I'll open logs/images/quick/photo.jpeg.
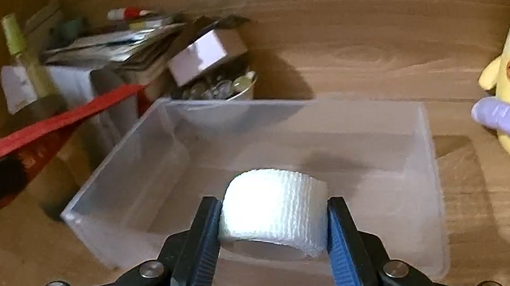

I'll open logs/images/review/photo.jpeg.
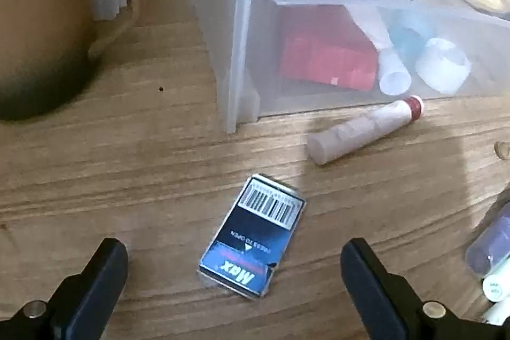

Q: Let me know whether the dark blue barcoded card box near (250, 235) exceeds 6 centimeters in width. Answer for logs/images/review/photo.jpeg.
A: No.
